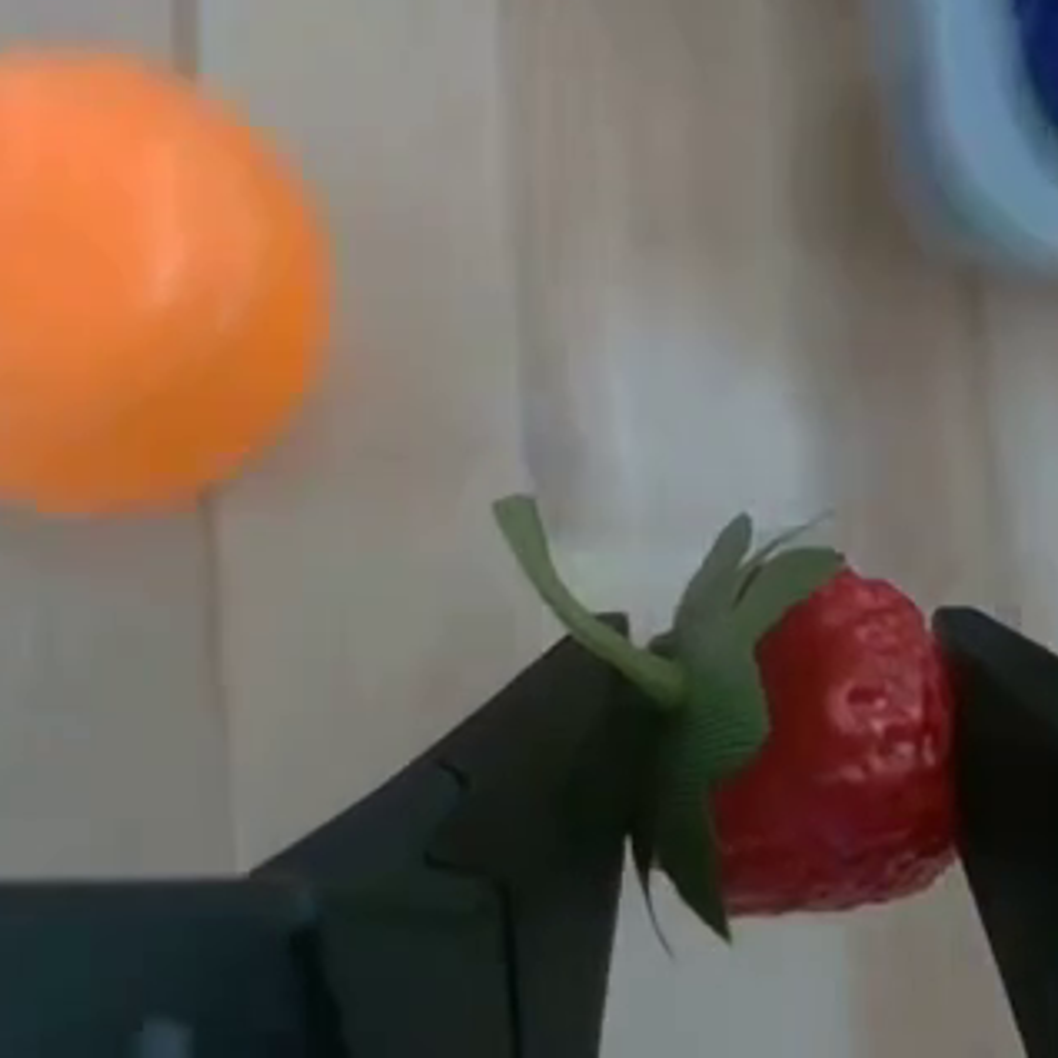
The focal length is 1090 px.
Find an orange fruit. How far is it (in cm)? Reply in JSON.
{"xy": [64, 274], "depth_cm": 10.6}
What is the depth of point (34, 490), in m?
0.115
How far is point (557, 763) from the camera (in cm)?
7.2
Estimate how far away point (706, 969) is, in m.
0.159
